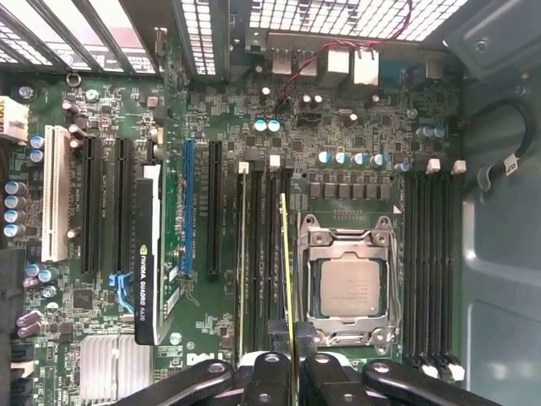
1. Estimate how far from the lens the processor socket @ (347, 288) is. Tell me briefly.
Estimated at 23.7 centimetres.
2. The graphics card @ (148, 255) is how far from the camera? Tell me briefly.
Roughly 16.2 centimetres.
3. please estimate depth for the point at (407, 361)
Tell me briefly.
24.4 centimetres.
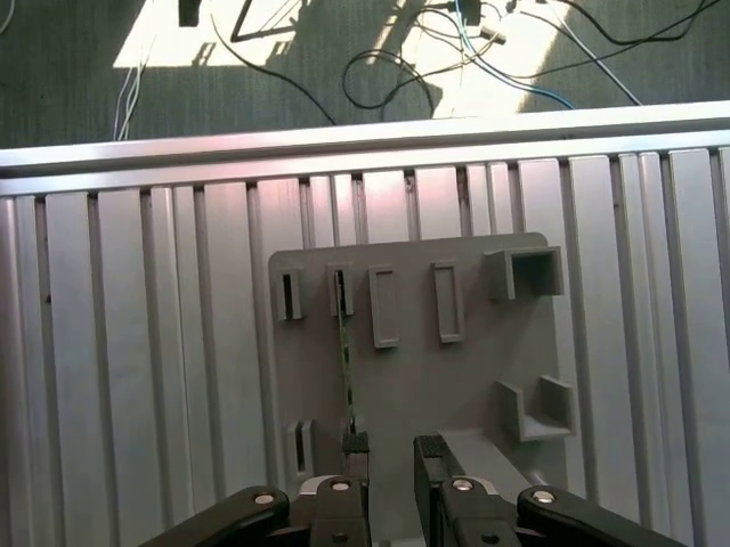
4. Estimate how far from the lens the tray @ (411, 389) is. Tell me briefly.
Estimated at 32.8 centimetres.
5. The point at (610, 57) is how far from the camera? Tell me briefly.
Roughly 120.7 centimetres.
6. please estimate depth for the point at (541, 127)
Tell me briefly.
34.1 centimetres.
